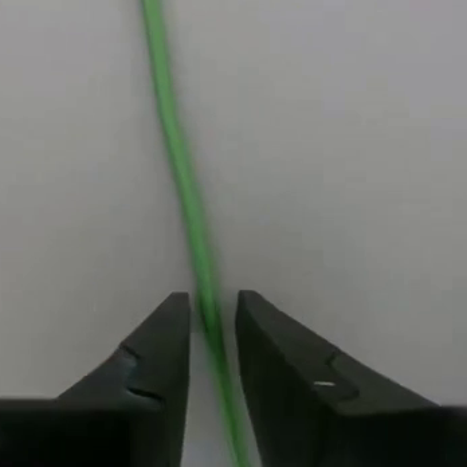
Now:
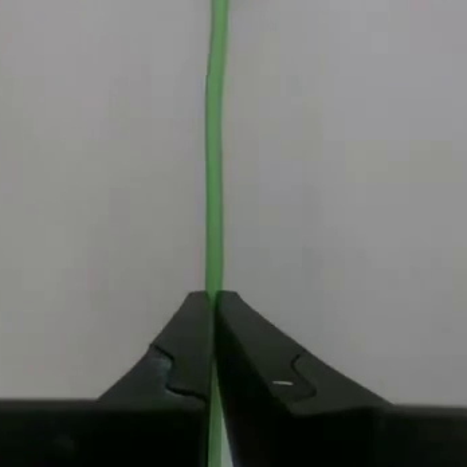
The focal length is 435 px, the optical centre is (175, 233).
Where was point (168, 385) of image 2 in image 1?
on the gripper
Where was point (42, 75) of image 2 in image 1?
out of view
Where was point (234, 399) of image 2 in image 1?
on the gripper
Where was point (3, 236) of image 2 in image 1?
out of view
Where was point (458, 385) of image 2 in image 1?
hidden
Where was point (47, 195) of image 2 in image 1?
out of view
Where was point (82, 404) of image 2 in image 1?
on the gripper
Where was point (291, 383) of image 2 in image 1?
on the gripper
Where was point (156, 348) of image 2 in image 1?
on the gripper
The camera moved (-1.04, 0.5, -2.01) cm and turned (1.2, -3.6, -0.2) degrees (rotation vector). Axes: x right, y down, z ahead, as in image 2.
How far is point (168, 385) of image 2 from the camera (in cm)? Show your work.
Same point in image 1: it moves with the camera, so can't triangulate
Estimated depth ≈ 6.1 cm
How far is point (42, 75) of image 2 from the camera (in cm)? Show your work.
Same point in image 1: out of view, so can't triangulate
Estimated depth ≈ 15.6 cm
